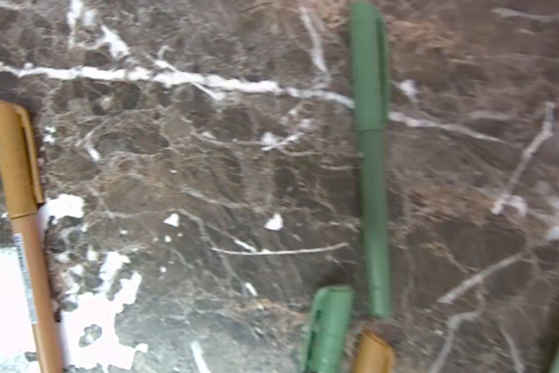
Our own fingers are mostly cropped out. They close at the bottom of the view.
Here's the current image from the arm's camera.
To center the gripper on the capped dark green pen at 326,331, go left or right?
right
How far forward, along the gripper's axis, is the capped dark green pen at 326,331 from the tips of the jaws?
0.056 m
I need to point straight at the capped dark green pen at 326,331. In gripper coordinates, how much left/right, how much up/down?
right by 0.041 m, down by 0.059 m
